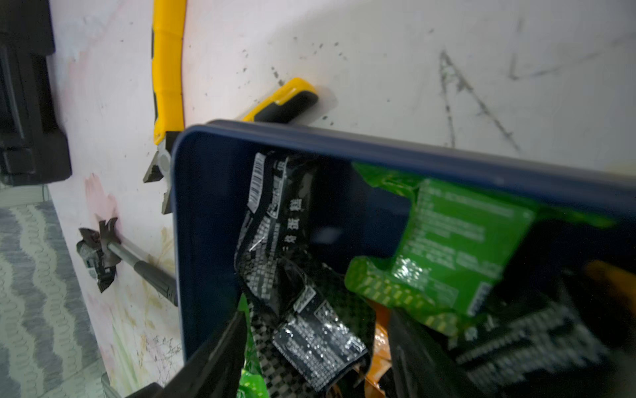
Input: Is the fingertip distance to the cookies at column 457, row 240 shorter than 10 cm? Write 1 for yes and 0 for no.
Output: 1
